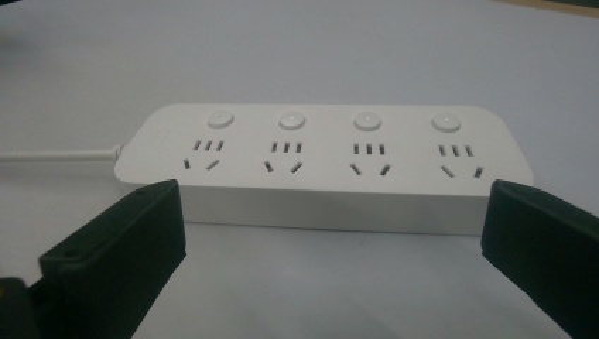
distance from camera to the spot at pixel (84,199) = 18.0 cm
straight-line distance the spot at pixel (345,194) to the strip seen at (325,165) = 1.8 cm
the spot at pixel (345,194) depth estimate = 13.7 cm
Euclidean distance the spot at pixel (206,321) to the spot at pixel (444,144) = 13.7 cm
nearest pick (the spot at pixel (147,216), the spot at pixel (444,144)) = the spot at pixel (147,216)
nearer the camera, the spot at pixel (206,321) or the spot at pixel (435,137) = the spot at pixel (206,321)
